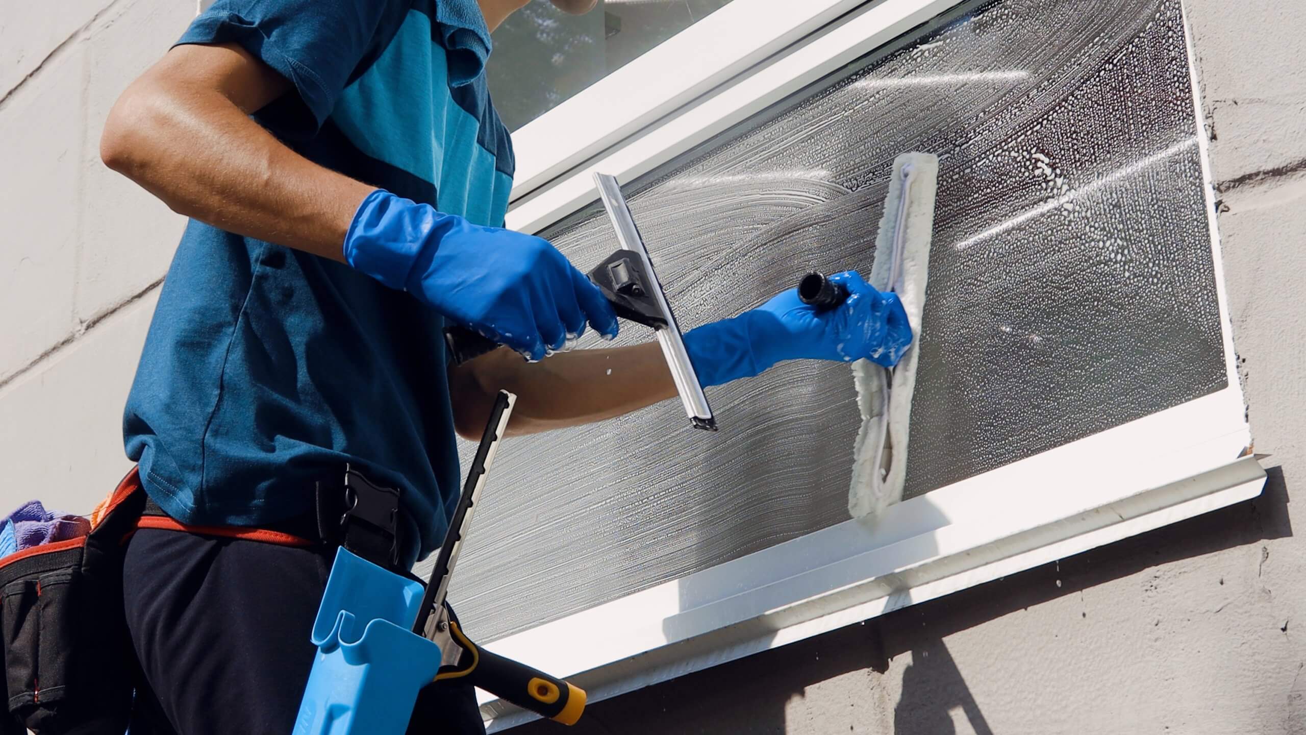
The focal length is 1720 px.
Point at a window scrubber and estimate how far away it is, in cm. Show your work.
Position in the image: (900, 378)
Opposite edges: (871, 514), (918, 153)
Size in the image = √((918 − 871)² + (514 − 153)²) = 364 px
Actual size ≈ 35.4 cm
Depth = focal length × actual size ÷ size in the image = 1720 × 35.4 ÷ 364 = 167.3 cm
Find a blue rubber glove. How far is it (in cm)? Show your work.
Position in the image: (478, 273)
Opposite edges: (350, 224), (614, 331)
Size in the image = √((614 − 350)² + (331 − 224)²) = 285 px
Actual size ≈ 23.0 cm
Depth = focal length × actual size ÷ size in the image = 1720 × 23.0 ÷ 285 = 138.8 cm
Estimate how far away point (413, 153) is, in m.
1.57
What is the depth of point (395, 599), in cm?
135.6
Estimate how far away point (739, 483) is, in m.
1.79
